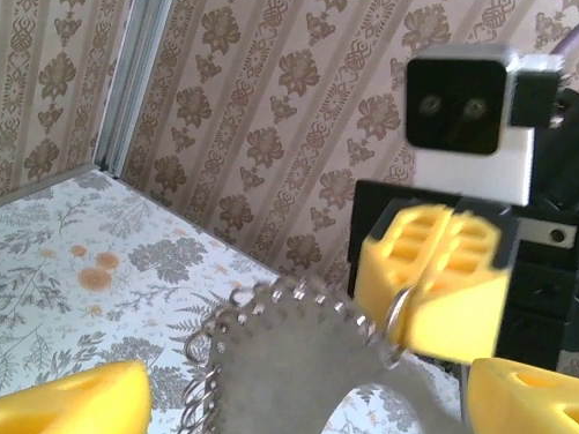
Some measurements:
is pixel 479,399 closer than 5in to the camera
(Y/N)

Y

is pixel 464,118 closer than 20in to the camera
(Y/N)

Y

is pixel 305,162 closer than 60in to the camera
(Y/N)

Y

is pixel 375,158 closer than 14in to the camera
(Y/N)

N

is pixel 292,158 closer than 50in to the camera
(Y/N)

Y

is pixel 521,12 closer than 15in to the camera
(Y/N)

N

